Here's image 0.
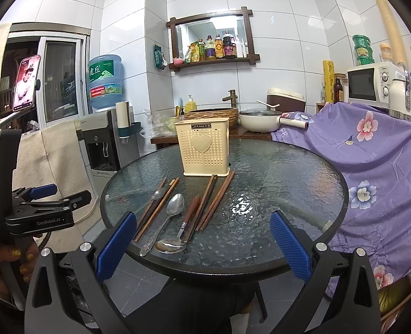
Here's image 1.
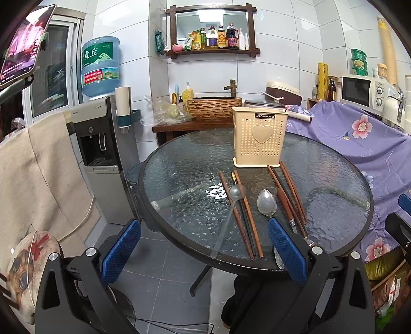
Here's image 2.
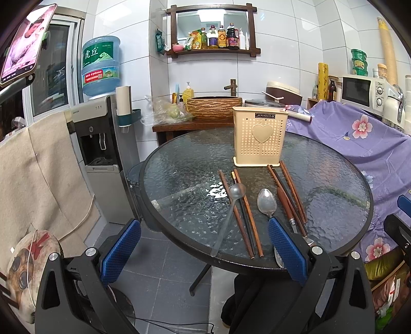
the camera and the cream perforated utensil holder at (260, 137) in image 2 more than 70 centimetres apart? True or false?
false
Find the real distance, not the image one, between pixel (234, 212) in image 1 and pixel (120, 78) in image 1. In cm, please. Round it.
110 centimetres
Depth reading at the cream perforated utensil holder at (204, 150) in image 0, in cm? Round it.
44 centimetres
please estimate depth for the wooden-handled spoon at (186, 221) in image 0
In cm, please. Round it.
28 centimetres
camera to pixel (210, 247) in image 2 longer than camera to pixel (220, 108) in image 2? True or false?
false
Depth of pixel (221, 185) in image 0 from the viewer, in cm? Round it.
41 centimetres
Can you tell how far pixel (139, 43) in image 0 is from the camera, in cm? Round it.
88 centimetres
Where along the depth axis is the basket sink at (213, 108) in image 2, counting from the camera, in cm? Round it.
89 centimetres
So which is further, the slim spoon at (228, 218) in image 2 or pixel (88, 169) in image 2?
pixel (88, 169) in image 2
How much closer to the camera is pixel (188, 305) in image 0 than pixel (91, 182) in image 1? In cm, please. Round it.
70 centimetres
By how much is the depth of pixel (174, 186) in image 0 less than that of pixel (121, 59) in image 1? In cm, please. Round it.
33 centimetres
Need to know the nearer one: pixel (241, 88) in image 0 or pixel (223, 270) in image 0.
pixel (223, 270) in image 0
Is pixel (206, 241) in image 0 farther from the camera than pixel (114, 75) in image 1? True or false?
false
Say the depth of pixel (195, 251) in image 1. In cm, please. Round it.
21 centimetres
